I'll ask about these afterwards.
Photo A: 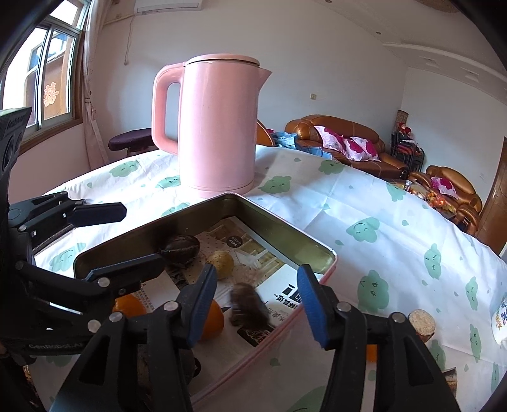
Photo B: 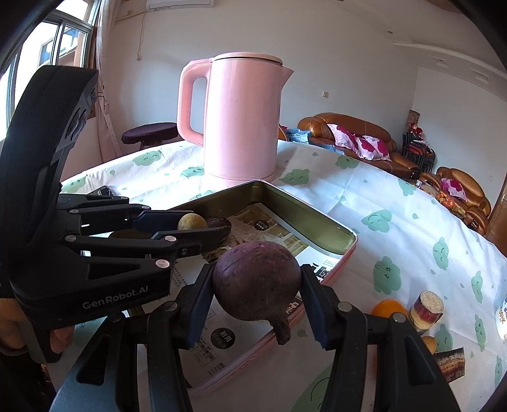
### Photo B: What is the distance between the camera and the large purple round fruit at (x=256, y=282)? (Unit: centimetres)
9.0 centimeters.

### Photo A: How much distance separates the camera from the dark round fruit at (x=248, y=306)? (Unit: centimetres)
14.6 centimeters.

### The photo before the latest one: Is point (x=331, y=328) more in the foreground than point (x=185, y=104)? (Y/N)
Y.

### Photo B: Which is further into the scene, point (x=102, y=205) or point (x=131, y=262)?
Point (x=102, y=205).

